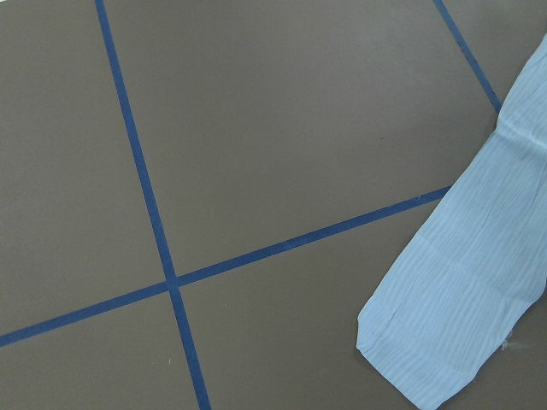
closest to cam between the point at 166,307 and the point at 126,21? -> The point at 166,307 is closest.
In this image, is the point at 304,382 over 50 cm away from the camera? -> no
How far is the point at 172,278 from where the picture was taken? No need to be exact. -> The point at 172,278 sits about 39 cm away.
